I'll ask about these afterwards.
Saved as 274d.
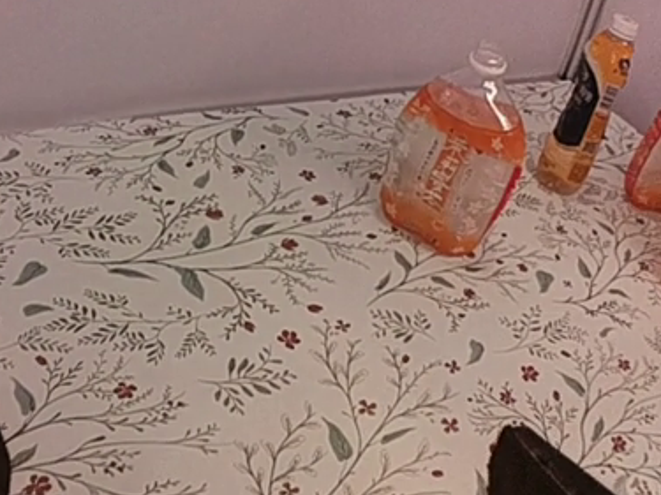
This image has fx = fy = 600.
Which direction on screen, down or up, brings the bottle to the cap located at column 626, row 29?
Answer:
up
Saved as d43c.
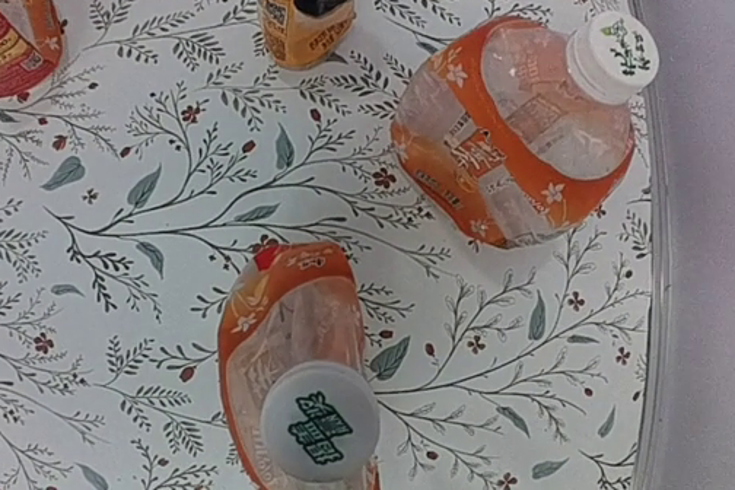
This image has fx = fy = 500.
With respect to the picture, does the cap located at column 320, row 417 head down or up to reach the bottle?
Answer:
up
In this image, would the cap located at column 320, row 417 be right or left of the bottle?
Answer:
left
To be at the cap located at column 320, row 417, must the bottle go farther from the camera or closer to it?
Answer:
closer
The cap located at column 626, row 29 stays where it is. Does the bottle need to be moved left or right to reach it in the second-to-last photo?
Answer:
right
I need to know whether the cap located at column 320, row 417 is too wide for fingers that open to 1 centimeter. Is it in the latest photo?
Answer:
yes
